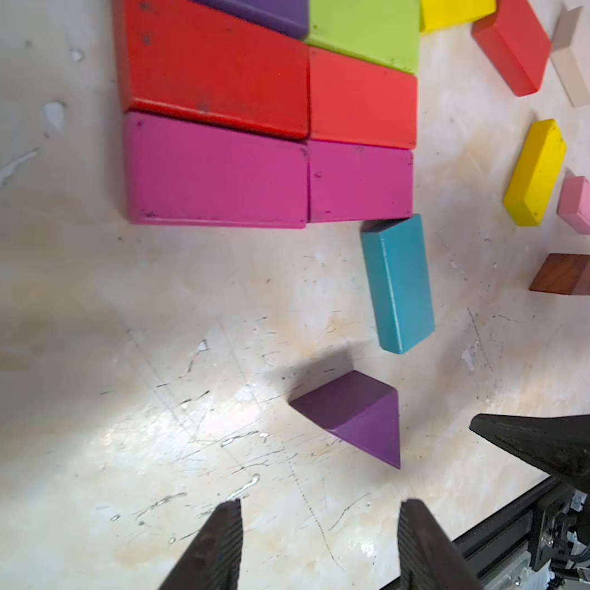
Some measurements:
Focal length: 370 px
Operator: how far sideways is the brown triangle at column 564, row 276 from the tool tip
Report lengths in centimeters.
Robot: 19.3 right
Operator: What offset, measured in the gripper's frame, separates the fingertips from the teal block at column 395, row 248, in centimeters?
Robot: 3.8 right; 3.5 up; 10.7 forward
Operator: Horizontal and vertical move so the jaws point at the purple block at column 203, row 174, in centimeters?
Robot: 3.5 left; 7.2 up
Operator: Is the purple block at column 203, row 174 still farther away than 3.5cm along the line the tool tip is pointing? (Y/N)
Robot: Y.
Operator: How much more forward travel do the fingers need to be level with the brown triangle at column 564, row 276, in centimeters? Number only.
Robot: 20.6
